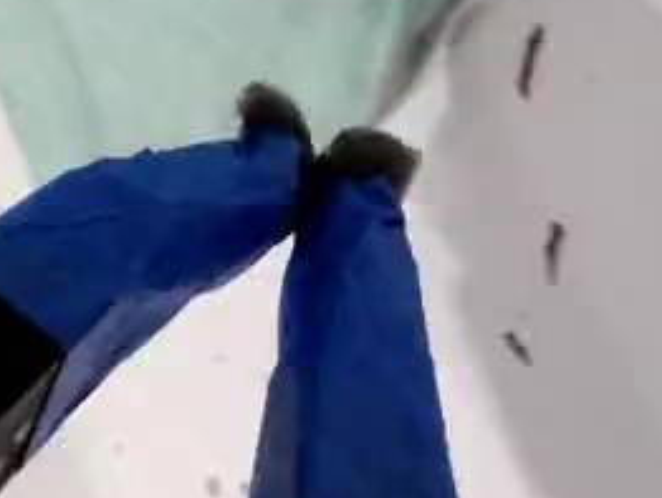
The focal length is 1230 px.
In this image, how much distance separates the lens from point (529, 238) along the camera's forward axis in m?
0.21

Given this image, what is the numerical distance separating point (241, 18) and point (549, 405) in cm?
9.6

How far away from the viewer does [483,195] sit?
0.703 ft

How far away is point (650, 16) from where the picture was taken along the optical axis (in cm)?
19.2

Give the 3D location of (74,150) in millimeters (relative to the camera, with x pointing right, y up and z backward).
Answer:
(-59, 23, -284)

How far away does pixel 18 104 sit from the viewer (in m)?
0.30

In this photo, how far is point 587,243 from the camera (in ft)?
0.66

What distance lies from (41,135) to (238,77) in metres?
0.07

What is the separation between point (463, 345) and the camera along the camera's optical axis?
0.22 metres

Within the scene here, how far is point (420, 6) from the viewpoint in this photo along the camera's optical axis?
21.7 cm

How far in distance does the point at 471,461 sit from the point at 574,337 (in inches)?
1.27

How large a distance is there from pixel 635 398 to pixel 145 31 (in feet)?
0.42

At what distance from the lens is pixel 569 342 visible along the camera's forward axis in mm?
205

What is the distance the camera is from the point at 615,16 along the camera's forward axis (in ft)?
0.64

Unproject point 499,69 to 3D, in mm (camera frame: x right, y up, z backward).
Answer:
(28, 30, -210)

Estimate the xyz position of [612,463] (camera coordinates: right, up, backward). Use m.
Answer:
(0.046, -0.035, -0.202)

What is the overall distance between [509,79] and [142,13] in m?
0.09

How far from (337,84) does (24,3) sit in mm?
100
